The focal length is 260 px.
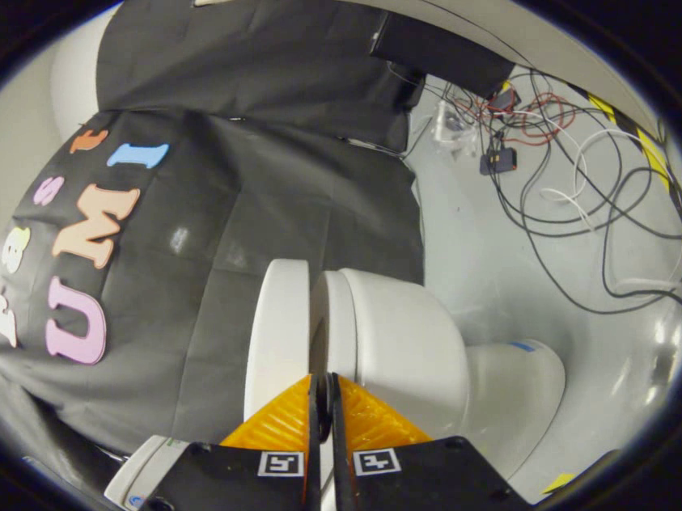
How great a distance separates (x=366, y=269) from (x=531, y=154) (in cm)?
59.2

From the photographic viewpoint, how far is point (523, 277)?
41.5 centimetres

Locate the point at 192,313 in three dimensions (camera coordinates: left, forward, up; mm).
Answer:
(400, 622, -174)

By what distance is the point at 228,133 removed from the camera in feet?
3.100

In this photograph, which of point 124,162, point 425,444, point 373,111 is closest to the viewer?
point 425,444

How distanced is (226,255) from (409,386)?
0.706 metres

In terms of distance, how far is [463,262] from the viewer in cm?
63.1

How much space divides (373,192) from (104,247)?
3.149 ft

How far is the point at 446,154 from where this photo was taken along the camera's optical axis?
2.525 feet

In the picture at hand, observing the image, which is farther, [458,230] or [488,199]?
[458,230]

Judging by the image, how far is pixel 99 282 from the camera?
21.89 inches

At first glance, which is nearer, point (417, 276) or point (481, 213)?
point (481, 213)

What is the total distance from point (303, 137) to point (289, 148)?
123 mm

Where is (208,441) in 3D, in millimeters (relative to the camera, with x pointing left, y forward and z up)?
(341, 457, -549)

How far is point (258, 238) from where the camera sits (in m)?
0.769

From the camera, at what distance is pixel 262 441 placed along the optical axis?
6.8cm

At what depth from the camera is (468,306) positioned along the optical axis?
57.6 centimetres

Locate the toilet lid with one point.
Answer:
(278, 330)
